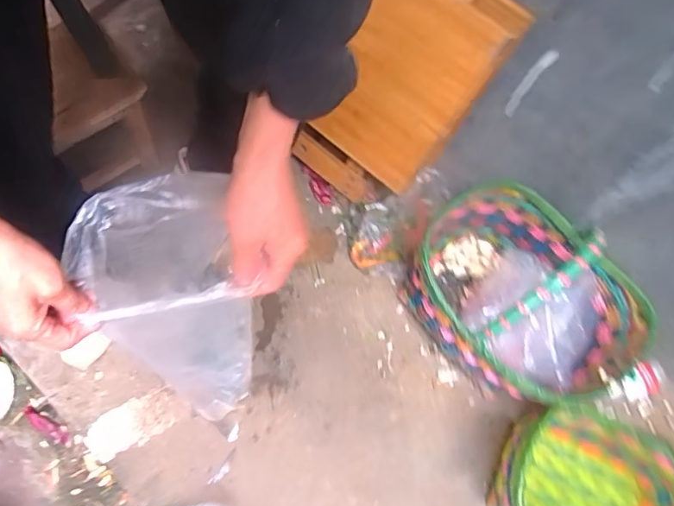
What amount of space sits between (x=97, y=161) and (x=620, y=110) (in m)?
0.908

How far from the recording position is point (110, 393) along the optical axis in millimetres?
914

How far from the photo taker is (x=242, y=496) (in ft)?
2.907

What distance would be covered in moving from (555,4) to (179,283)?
626mm

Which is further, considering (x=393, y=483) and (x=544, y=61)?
(x=393, y=483)

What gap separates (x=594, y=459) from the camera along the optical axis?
997 millimetres

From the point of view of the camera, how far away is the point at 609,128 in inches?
32.50

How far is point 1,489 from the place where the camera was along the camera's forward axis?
84.2 cm

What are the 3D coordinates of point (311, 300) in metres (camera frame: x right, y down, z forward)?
(-0.058, 0.103, 1.043)

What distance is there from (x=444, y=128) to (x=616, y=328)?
1.517 feet

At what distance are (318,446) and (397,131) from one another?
0.593 metres

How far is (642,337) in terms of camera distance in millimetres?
931

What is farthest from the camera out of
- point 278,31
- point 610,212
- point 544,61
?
point 610,212

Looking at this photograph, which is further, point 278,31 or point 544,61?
point 544,61

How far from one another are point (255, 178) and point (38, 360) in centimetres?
80.1

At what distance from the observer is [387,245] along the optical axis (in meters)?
1.054

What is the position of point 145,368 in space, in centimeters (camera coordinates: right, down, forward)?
(-38.8, 23.3, 93.9)

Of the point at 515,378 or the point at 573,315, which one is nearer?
the point at 515,378

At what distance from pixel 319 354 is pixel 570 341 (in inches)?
17.71

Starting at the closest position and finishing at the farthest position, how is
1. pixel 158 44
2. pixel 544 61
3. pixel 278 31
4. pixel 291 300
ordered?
pixel 278 31, pixel 544 61, pixel 291 300, pixel 158 44

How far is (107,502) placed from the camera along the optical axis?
0.872 m

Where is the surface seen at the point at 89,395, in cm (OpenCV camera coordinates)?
(-49.2, 28.3, 89.9)

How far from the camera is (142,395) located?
3.035ft
